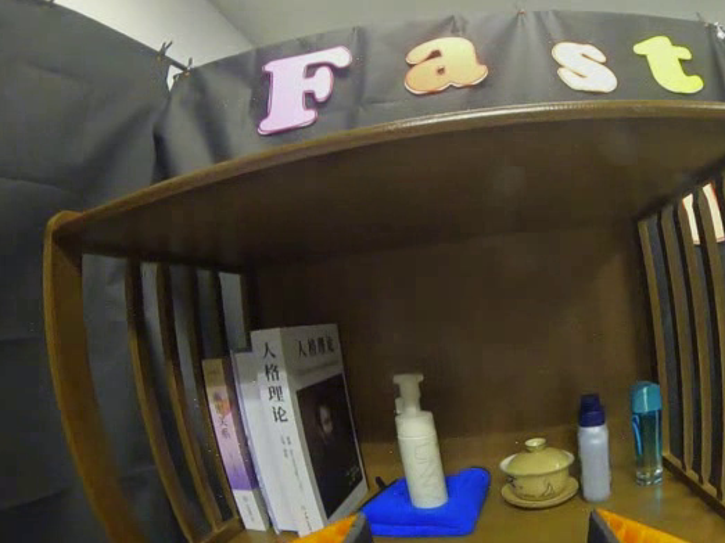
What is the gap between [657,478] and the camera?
15.32 inches

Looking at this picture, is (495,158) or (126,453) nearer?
(495,158)

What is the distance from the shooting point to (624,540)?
95mm

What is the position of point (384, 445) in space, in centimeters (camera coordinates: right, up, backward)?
(2.2, -26.7, -57.2)

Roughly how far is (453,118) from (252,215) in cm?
19.6

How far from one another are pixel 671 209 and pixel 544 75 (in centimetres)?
77.5

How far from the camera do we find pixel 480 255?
575 millimetres

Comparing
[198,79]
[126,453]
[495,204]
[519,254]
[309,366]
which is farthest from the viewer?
[198,79]

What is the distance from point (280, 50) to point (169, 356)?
3.847 feet

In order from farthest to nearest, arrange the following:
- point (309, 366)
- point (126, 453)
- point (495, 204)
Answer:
point (126, 453)
point (309, 366)
point (495, 204)

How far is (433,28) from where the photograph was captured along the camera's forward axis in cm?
111.4

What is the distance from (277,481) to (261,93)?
1149 mm

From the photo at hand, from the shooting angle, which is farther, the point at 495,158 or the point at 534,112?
the point at 495,158

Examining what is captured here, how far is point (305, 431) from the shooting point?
1.443 feet

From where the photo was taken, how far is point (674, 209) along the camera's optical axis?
1.284 ft

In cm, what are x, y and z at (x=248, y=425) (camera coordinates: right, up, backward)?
(-12.9, -18.1, -45.1)

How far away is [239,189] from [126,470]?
836 millimetres

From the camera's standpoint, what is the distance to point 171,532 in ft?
2.633

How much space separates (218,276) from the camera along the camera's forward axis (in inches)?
22.38

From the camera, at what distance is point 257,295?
64.5 cm

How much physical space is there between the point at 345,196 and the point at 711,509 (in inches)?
19.12

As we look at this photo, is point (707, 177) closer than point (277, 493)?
Yes

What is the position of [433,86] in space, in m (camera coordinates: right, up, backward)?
(0.150, 0.544, -1.062)
